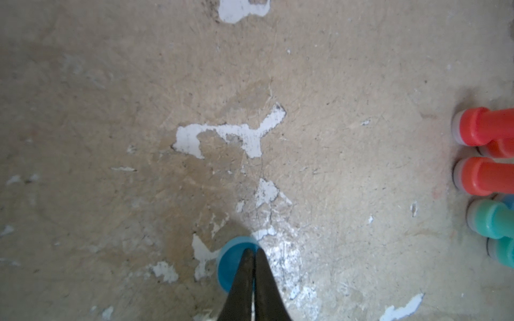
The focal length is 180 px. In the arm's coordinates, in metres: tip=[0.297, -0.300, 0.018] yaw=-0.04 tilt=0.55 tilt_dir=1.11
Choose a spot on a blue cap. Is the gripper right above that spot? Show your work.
Blue cap: at (226, 268)
Spot straight below the gripper: (252, 254)
Offset right in the image ≈ -0.015 m
Offset up in the image ≈ -0.002 m
Image right, in the arm's axes = (cos(yaw), sin(yaw)) = (cos(-0.04), sin(-0.04)) = (0.999, -0.040)
Image up, in the arm's axes = (-sin(yaw), cos(yaw)) = (0.040, 0.999)
Move = offset right × image right + offset up × image up = -0.015 × (0.999, -0.040) + (-0.002) × (0.040, 0.999) = (-0.015, -0.001) m
New position = tip + move = (0.297, -0.300) + (-0.015, -0.001) = (0.282, -0.301) m
Length of the move = √((-0.015)² + (-0.001)²) = 0.015 m
Lined up (within 0.02 m)? 0.015 < 0.02, so yes
